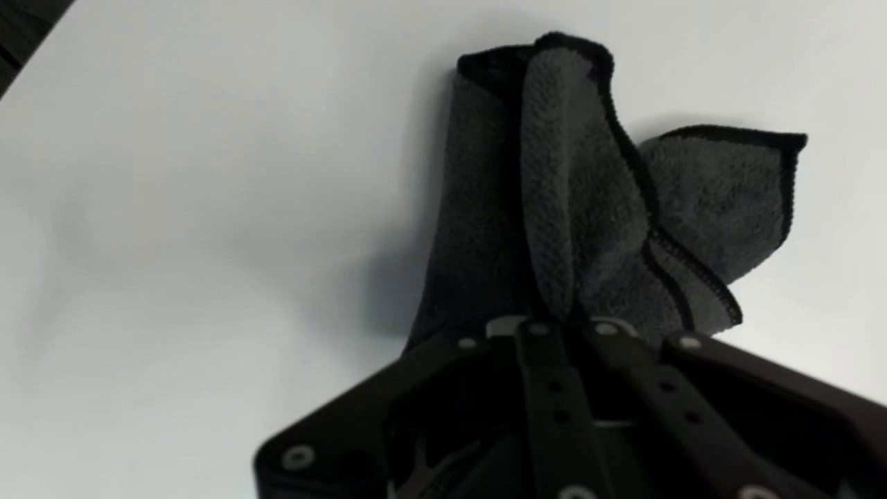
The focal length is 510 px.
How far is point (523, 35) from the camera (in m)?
0.215
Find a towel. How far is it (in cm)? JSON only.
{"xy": [583, 234], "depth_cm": 16.7}
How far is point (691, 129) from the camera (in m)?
0.209
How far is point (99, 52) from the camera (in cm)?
21.6
